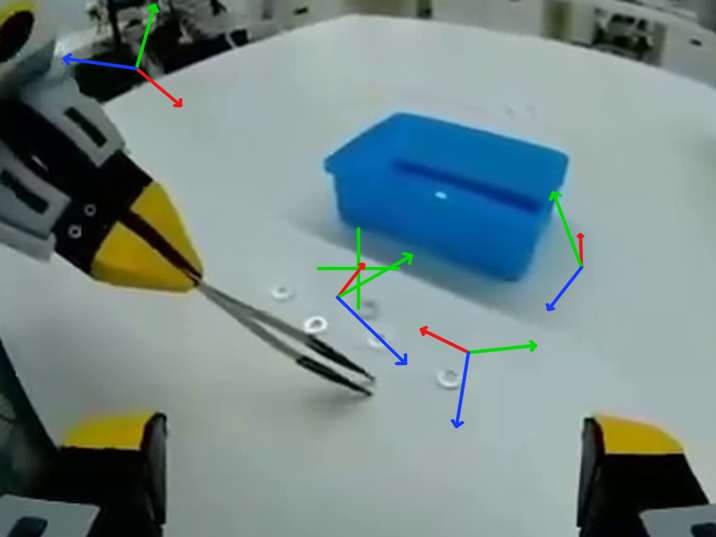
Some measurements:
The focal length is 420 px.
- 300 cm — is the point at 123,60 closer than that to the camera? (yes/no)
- yes
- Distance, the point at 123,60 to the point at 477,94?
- 213.0 cm
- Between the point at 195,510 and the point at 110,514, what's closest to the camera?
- the point at 110,514
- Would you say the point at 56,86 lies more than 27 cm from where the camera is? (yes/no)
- no
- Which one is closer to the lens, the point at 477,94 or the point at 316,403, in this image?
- the point at 316,403
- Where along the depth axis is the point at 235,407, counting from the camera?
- 22.1 cm
